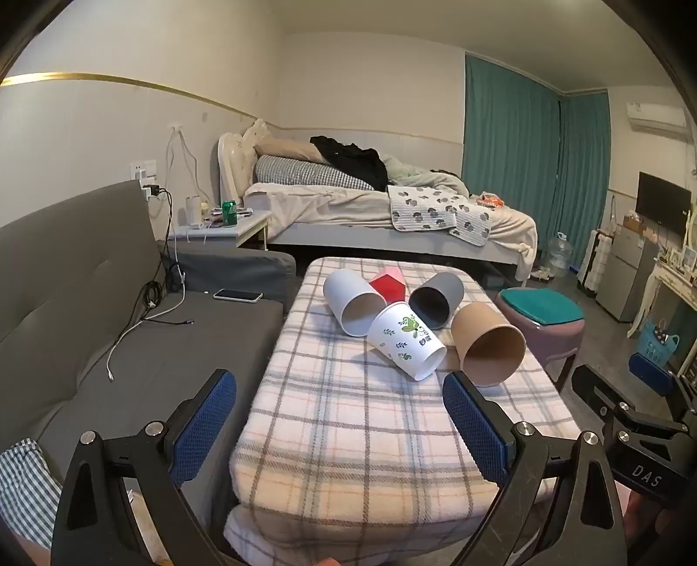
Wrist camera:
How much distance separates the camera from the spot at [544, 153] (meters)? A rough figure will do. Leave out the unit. 2.38
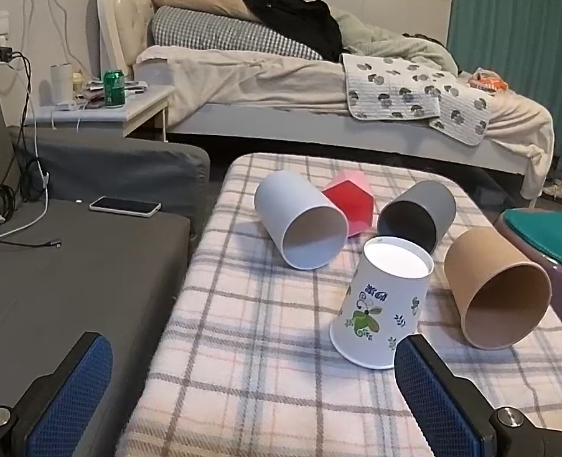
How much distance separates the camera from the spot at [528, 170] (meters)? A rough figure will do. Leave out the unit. 1.57
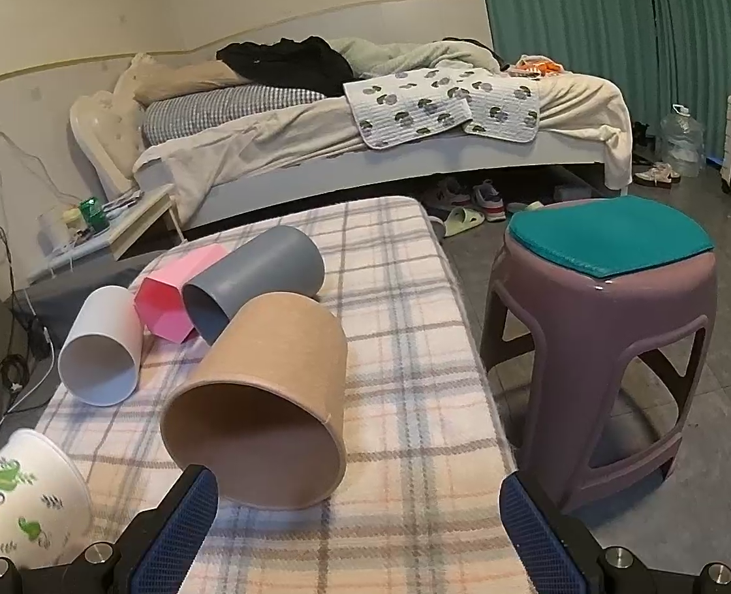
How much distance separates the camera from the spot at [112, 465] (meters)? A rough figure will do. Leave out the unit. 0.22
